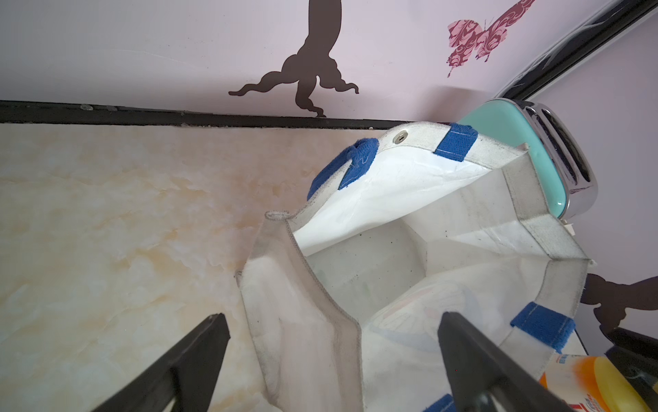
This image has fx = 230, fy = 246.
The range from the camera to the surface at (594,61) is 544 mm.
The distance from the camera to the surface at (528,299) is 241 mm.
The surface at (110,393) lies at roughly 234 mm from the camera.
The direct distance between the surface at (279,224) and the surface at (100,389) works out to 286 mm.
